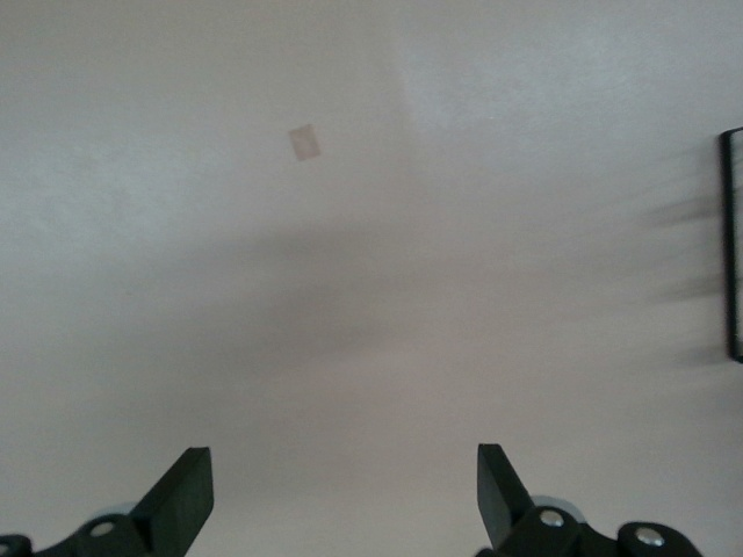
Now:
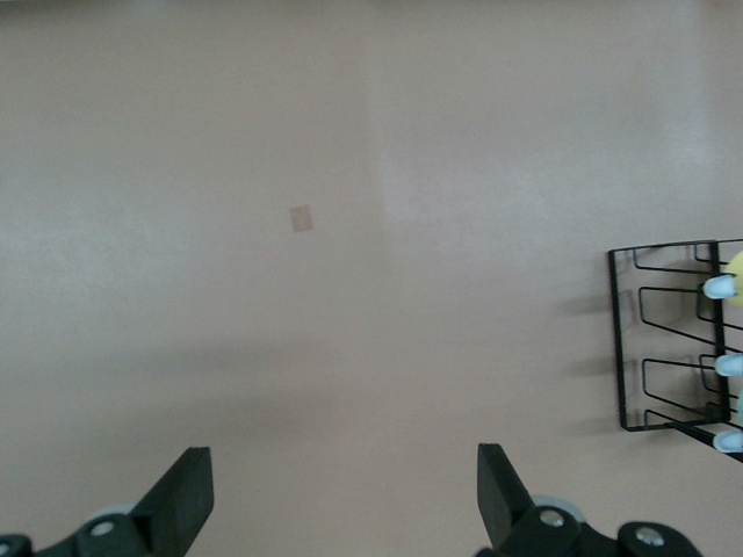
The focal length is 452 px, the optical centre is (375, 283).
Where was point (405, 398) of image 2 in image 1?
[456, 345]
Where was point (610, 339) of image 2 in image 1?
[717, 253]
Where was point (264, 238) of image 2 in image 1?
[263, 173]
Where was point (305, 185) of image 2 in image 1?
[304, 97]
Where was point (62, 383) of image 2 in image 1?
[81, 360]
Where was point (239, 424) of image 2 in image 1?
[272, 387]
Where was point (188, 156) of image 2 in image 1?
[153, 79]
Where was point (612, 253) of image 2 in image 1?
[727, 136]
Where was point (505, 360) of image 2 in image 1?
[577, 291]
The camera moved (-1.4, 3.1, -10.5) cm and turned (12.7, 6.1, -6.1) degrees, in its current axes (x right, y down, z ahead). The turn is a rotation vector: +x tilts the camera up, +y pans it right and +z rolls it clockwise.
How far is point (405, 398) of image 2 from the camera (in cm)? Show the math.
Same point in image 1: (456, 345)
Lens distortion: small
With the camera's turn undone = (456, 345) rotated by (-12.7, -6.1, 6.1) degrees = (397, 457)
Parallax in y = 457 - 398 = 59 px
Pixels from centre = 457 - 283 = 174 px
Depth = (focal length × move down - pixels from centre × move ahead) / parallax = (452 × 3.1 - 174 × (-10.5)) / 59 = (1401.2 - (-1827)) / 59 = 3228.2 / 59 = 54.7 cm
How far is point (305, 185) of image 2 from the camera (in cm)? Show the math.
Same point in image 1: (304, 97)
Lens distortion: small
With the camera's turn undone = (304, 97) rotated by (-12.7, -6.1, 6.1) degrees = (274, 195)
Parallax in x = 274 - 305 = -31 px
Pixels from centre = 274 - 375 = -101 px
Depth = (focal length × move right - pixels from centre × move ahead) / parallax = (452 × (-1.4) - (-101) × (-10.5)) / (-31) = (-632.8 - 1060.5) / (-31) = -1693.3 / (-31) = 54.6 cm
